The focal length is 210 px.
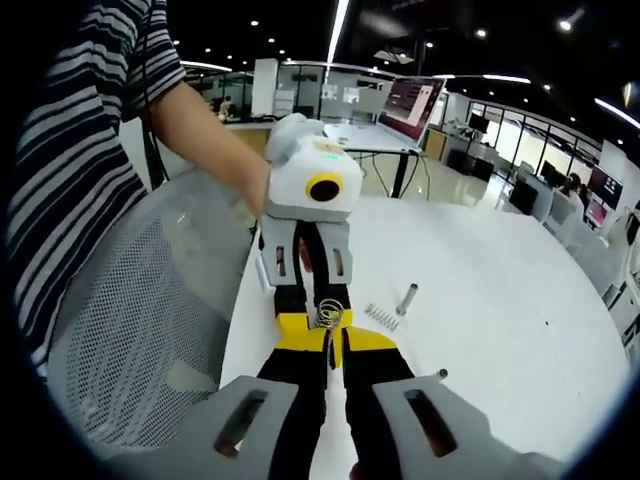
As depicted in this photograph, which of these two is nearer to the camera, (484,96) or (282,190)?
(282,190)

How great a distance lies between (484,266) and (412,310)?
250 millimetres

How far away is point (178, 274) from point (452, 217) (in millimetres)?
668

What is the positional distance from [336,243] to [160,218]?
0.23m

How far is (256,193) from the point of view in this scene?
222mm

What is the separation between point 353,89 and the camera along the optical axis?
14.569ft

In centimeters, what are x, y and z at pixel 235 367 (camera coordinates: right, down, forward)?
(-11.0, 15.6, 19.8)

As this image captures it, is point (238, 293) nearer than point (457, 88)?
Yes

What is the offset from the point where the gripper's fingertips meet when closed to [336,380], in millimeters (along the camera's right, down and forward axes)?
(5, 103, 77)

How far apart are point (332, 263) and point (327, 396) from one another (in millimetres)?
154

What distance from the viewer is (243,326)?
24.8 cm

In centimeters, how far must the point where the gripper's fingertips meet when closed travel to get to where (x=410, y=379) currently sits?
7.2

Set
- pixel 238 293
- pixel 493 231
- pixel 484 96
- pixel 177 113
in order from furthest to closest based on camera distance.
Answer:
1. pixel 484 96
2. pixel 493 231
3. pixel 238 293
4. pixel 177 113

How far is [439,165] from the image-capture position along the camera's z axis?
4.20 m

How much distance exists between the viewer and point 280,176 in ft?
0.51

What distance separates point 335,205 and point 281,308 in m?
0.09

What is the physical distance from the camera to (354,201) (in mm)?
173

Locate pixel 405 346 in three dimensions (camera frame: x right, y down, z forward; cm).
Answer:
(10.3, 14.7, 24.2)

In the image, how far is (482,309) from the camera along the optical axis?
288 millimetres

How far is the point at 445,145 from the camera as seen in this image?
397.7 cm

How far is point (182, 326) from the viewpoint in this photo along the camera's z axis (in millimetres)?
201

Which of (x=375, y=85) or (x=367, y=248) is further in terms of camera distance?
(x=375, y=85)

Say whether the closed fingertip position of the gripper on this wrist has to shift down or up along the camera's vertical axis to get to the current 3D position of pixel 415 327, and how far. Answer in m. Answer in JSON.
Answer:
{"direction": "down", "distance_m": 0.069}

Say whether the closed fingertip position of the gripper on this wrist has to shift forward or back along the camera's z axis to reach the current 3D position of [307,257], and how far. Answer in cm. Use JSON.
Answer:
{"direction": "forward", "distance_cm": 9.7}

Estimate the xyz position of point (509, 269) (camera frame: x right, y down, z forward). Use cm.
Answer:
(45.1, 8.3, 37.9)

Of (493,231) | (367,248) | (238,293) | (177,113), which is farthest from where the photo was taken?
(493,231)

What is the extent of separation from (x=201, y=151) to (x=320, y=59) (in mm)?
5972
